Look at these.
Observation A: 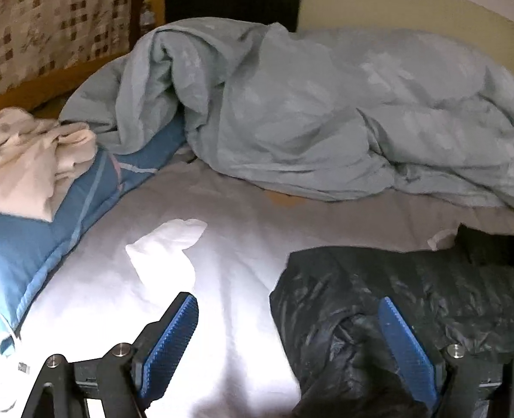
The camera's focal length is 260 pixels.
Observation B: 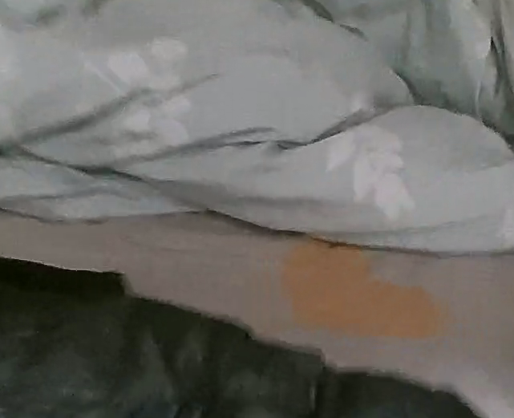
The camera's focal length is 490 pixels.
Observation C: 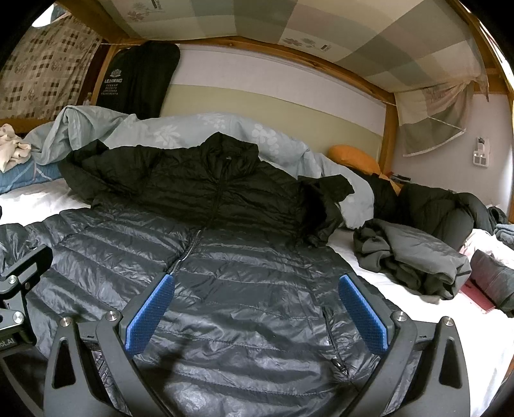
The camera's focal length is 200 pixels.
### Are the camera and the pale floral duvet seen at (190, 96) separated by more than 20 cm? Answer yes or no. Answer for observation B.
yes

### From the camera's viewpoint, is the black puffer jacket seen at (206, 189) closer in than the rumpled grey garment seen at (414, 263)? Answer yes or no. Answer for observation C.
no

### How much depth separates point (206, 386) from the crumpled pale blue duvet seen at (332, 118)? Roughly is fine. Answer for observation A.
~25 cm

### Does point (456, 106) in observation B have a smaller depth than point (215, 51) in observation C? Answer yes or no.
yes

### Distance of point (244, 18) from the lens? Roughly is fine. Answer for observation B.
~44 cm

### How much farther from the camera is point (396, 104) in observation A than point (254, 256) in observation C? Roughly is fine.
11 cm

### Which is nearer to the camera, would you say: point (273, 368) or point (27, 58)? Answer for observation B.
point (273, 368)

